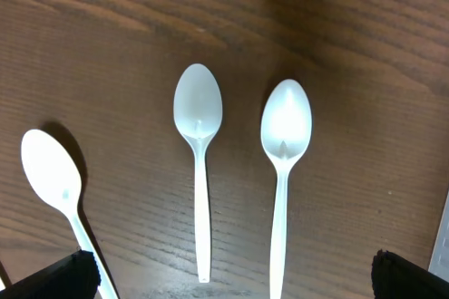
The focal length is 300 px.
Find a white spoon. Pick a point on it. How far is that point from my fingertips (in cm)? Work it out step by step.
Where the fingertips would meet: pixel (227, 267), depth ≈ 9.5 cm
White spoon: pixel (197, 95), depth ≈ 22.3 cm
Ahead = object depth - fingertip depth = 22.3 - 9.5 = 12.8 cm
Right of the fingertips ≈ -2.4 cm
Down from the fingertips ≈ -8.5 cm
Straight-line distance = sqrt(ahead^2 + right^2 + down^2) = sqrt(12.8^2 + (-2.4)^2 + (-8.5)^2) = 15.6 cm
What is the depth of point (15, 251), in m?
0.234
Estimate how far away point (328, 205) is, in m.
0.231
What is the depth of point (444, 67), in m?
0.229
